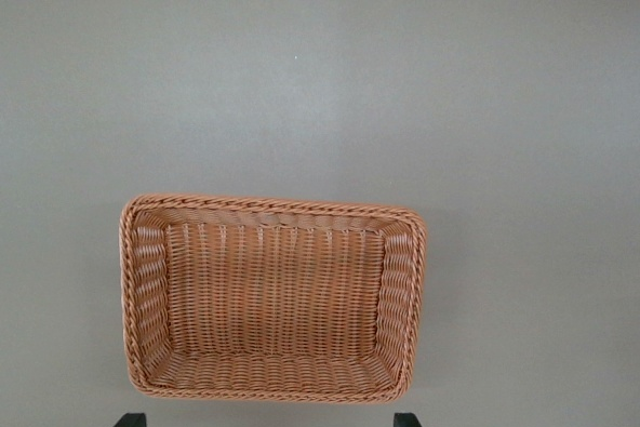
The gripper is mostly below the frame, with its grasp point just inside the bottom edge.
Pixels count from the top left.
hand lined up w/ the brown basket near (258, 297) to within 0.7 inches? -> No
I need the approach-axis distance from the fingertips to the brown basket. -> 14.8 inches
